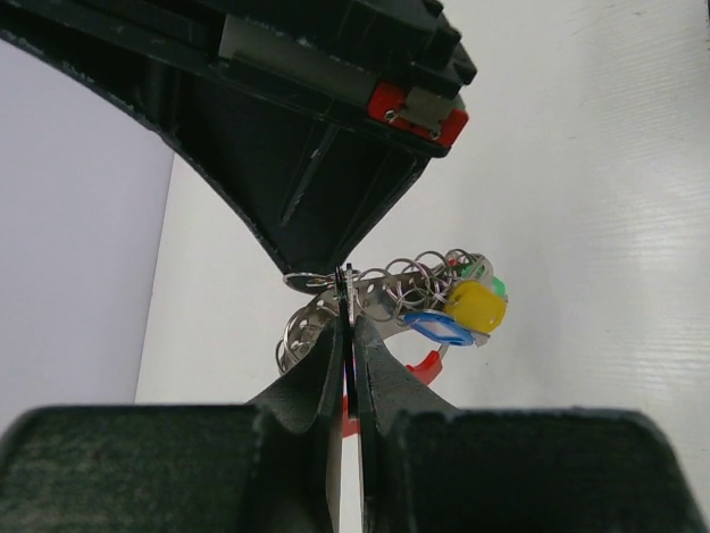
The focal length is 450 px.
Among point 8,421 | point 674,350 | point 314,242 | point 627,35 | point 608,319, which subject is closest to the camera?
point 314,242

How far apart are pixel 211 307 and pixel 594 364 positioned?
0.449m

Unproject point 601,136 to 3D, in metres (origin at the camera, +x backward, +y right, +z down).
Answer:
(-0.337, 0.187, -0.098)

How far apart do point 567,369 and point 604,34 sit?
264 mm

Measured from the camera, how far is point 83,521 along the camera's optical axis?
0.029 metres

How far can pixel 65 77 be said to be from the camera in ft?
2.005

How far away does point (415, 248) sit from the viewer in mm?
416

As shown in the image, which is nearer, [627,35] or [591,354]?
[591,354]

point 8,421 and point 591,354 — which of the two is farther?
point 8,421

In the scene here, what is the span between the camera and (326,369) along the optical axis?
9.7cm

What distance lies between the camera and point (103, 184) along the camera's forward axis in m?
0.642

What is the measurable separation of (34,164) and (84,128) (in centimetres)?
8.6

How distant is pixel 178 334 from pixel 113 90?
1.871 feet

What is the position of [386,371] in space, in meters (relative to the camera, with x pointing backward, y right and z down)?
(-0.096, 0.007, 0.023)

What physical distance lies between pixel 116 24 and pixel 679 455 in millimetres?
348

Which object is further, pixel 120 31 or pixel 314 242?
pixel 314 242

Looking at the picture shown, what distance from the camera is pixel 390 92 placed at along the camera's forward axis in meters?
0.085

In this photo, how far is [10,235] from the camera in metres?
0.550

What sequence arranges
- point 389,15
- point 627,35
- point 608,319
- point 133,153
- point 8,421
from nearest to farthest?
point 389,15 < point 608,319 < point 627,35 < point 8,421 < point 133,153

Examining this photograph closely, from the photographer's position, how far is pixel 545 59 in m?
0.377

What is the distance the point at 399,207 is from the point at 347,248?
0.988ft

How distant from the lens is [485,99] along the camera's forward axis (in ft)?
1.327

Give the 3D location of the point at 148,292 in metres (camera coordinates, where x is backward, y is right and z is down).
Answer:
(-0.681, -0.318, 0.040)
